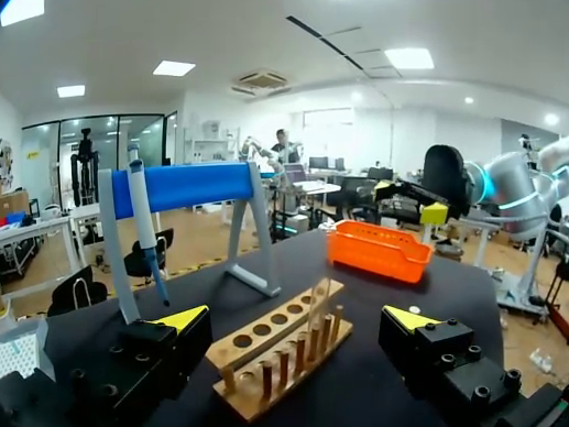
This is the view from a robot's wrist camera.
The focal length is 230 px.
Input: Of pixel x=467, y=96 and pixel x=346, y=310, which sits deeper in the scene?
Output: pixel x=467, y=96
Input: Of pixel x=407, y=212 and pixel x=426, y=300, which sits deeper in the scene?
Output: pixel x=407, y=212
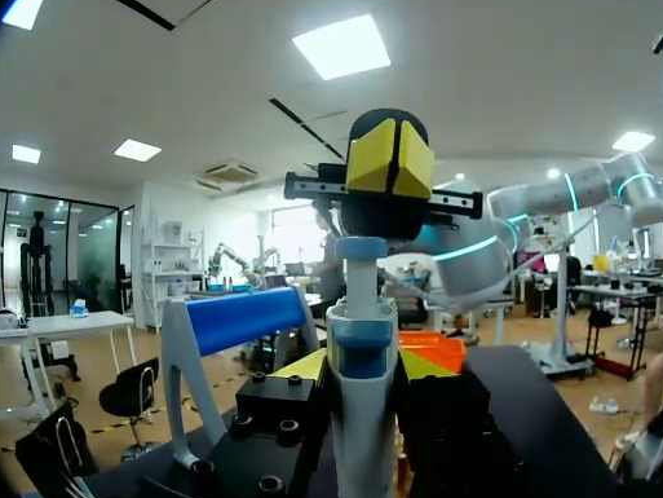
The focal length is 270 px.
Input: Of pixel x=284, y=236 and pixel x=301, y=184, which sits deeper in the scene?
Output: pixel x=284, y=236
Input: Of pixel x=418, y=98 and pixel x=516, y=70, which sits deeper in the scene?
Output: pixel x=418, y=98
